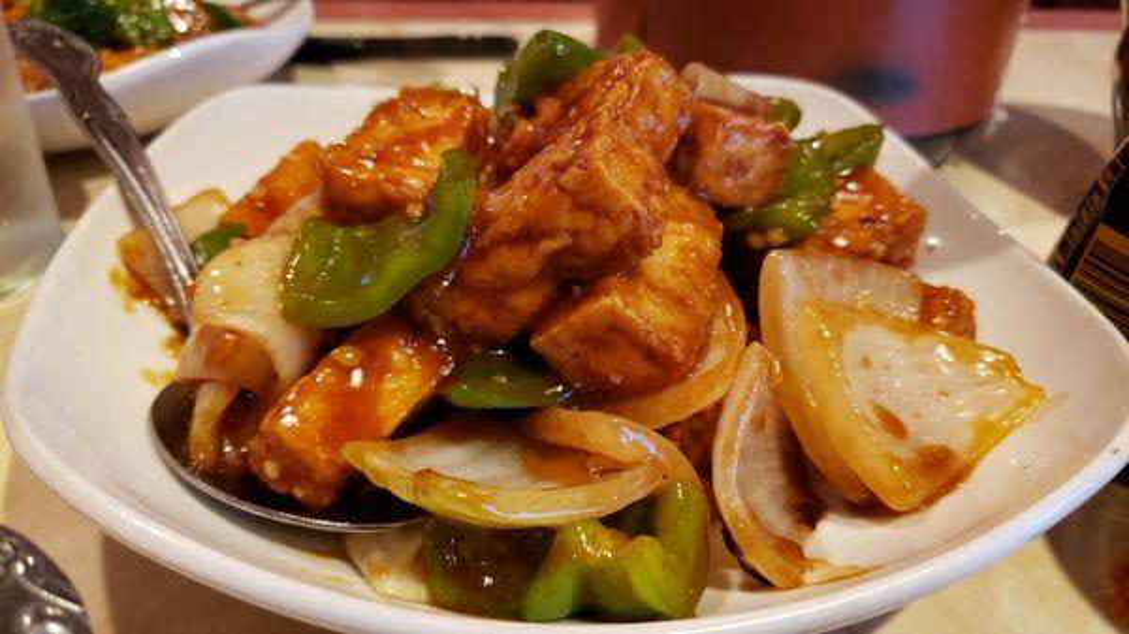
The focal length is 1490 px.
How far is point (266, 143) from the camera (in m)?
0.394
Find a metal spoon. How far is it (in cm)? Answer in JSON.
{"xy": [181, 271], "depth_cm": 33.6}
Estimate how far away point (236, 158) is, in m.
0.386
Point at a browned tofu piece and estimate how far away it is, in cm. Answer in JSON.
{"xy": [552, 232], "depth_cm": 28.8}
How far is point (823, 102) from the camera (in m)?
0.410
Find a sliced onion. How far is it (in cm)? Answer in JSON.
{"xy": [507, 473], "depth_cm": 28.4}
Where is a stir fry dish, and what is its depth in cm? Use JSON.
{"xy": [586, 333], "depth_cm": 28.7}
